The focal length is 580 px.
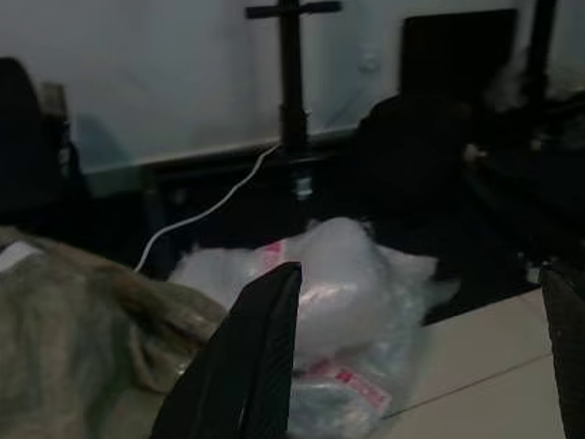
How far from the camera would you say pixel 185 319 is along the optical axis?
0.796 meters

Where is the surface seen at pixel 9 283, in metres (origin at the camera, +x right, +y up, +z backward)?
(-0.332, -0.075, -0.727)

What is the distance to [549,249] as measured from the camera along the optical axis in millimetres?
1296

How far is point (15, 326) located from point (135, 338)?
0.138 metres

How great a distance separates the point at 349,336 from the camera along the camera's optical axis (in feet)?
3.263

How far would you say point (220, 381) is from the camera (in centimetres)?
7.9

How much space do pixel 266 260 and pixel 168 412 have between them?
1.036 metres

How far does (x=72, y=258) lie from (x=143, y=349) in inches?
5.96

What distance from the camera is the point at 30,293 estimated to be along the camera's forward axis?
2.358 ft

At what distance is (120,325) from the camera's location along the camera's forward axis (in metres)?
0.754

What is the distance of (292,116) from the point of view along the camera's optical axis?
1.585 meters

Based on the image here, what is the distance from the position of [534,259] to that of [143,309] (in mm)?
896

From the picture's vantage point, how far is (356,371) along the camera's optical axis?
103.8cm

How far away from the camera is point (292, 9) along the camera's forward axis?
143.9 cm

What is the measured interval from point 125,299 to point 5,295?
5.36 inches

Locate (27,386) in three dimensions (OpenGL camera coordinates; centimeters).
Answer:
(-28.4, -18.1, -66.7)

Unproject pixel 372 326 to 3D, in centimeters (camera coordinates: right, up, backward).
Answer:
(14.1, -18.6, -100.6)
